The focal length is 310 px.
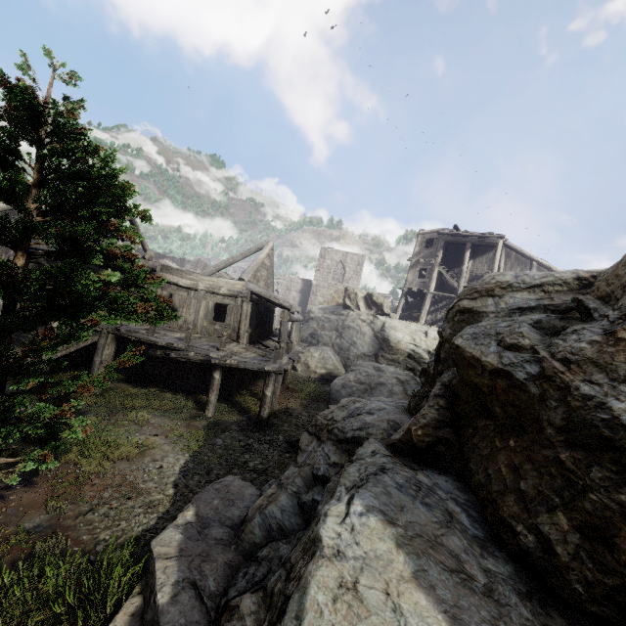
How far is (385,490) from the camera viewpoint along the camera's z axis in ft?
12.2

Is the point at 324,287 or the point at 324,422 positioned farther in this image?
the point at 324,287

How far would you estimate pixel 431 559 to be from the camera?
2975 mm

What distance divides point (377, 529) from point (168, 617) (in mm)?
2960

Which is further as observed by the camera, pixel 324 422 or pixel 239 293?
pixel 239 293

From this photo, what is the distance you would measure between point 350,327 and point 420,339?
17.4ft

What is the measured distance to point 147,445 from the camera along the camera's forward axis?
9602 mm

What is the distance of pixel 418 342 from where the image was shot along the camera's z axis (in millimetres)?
22703

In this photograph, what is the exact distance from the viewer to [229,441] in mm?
10828

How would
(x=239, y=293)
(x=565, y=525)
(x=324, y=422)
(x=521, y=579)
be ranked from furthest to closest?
1. (x=239, y=293)
2. (x=324, y=422)
3. (x=521, y=579)
4. (x=565, y=525)

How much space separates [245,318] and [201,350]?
2.87 metres

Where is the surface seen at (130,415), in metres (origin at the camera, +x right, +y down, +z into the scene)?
(-6.60, 3.70, 11.33)

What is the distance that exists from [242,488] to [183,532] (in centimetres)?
179

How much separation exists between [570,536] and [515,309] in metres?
2.73

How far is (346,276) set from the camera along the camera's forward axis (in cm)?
4075

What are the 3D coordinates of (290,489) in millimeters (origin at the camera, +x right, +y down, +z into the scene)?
(-460, 3532, 6262)

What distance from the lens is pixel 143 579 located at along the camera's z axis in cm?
470

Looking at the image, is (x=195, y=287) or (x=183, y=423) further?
(x=195, y=287)

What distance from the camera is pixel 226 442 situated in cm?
1072

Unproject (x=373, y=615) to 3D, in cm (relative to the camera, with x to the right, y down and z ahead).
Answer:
(49, 247, 255)

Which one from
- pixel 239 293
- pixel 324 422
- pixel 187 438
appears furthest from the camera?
pixel 239 293

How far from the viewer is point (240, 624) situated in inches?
132

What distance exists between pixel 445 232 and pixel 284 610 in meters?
29.3
